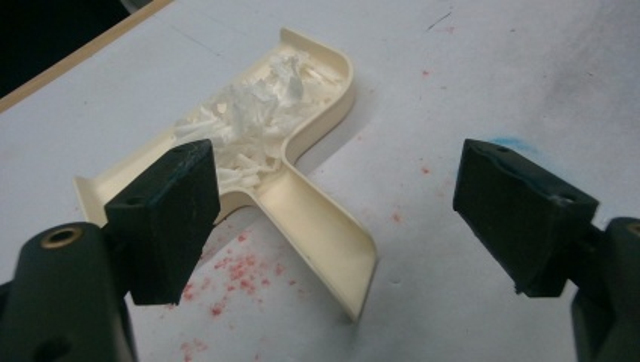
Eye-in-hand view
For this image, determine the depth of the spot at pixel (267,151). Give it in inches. 7.0 inches
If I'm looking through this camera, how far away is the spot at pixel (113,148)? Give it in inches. 9.4 inches
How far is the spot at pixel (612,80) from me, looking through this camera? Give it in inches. 6.4 inches
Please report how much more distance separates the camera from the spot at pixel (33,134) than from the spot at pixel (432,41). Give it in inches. 2.7 inches
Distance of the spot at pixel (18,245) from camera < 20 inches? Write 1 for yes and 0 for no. 1
